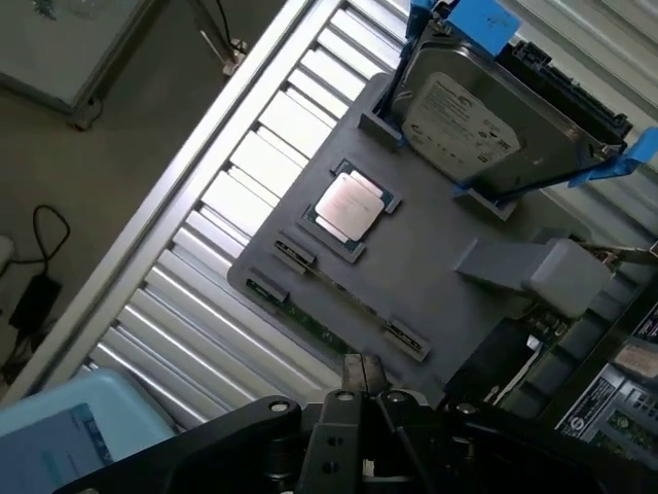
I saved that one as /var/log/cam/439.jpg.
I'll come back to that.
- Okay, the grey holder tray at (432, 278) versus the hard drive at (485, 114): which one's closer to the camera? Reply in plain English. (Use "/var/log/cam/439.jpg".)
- The hard drive is closer.
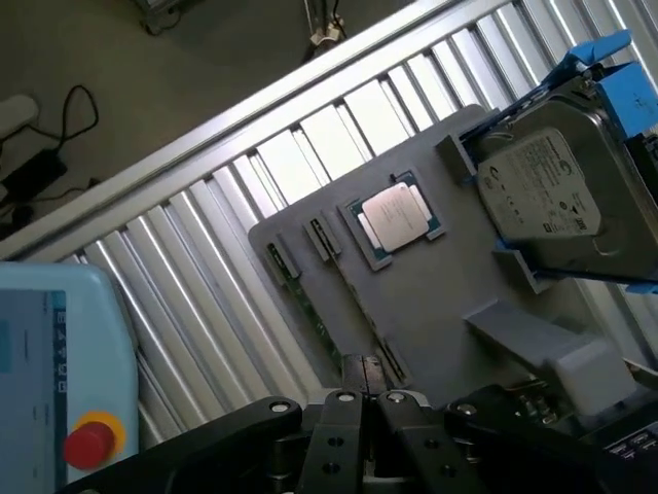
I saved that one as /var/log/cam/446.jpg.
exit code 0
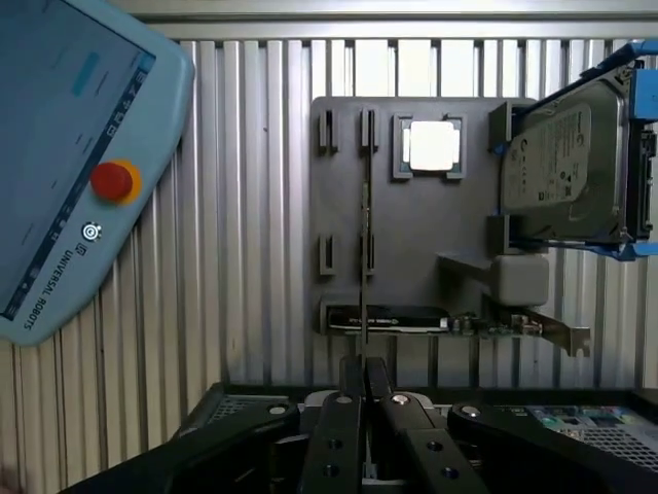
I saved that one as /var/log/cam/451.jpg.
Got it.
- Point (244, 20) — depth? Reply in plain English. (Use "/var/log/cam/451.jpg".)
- I'd say 0.374 metres.
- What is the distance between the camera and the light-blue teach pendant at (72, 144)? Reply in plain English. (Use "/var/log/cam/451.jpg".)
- 0.342 metres or so.
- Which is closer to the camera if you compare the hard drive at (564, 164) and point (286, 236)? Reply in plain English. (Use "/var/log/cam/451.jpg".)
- It's the hard drive at (564, 164).
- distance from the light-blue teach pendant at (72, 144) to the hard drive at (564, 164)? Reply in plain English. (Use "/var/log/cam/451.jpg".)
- About 0.386 metres, straight-line.
